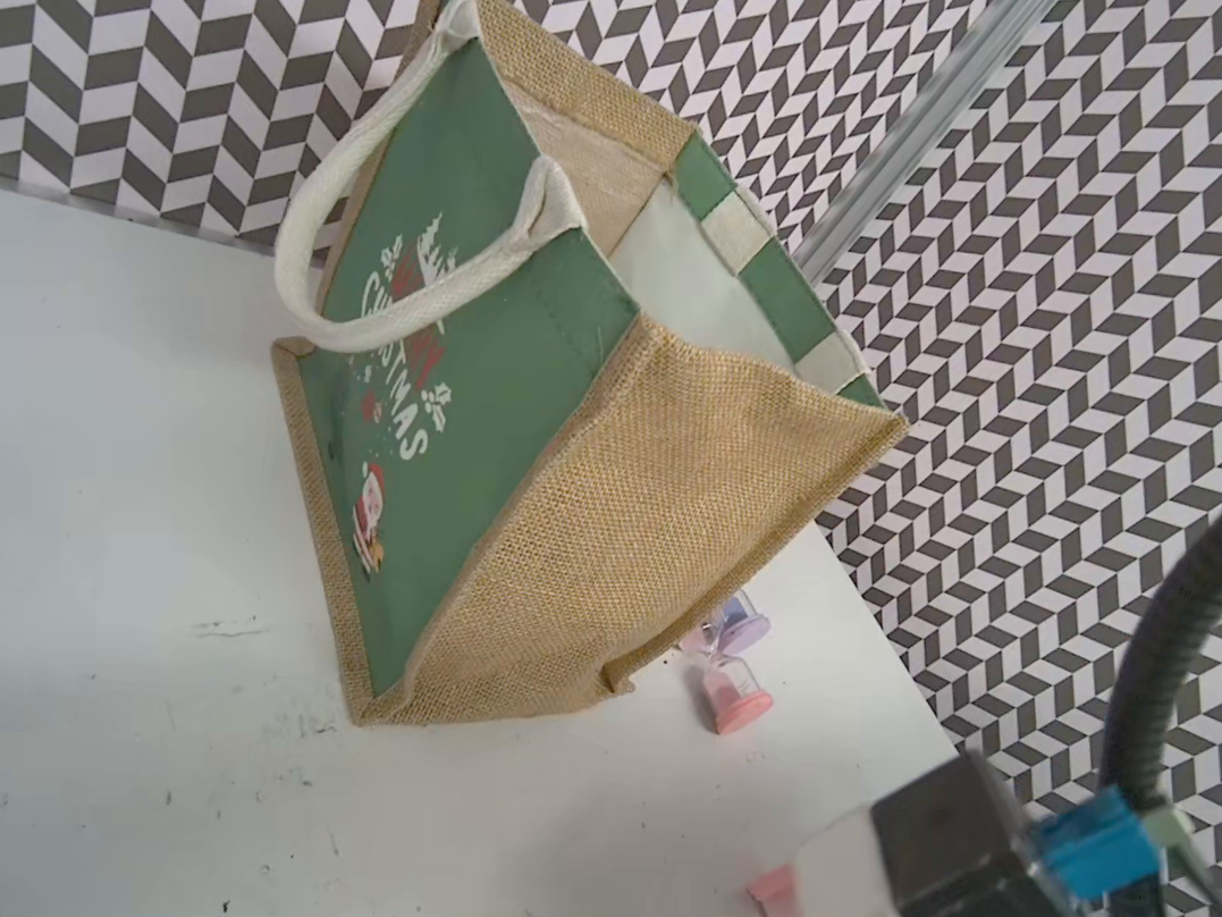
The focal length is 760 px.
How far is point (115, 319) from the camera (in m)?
0.418
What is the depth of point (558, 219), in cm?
26.3
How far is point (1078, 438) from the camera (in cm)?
67.7
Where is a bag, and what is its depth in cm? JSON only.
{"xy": [581, 403], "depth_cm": 26.6}
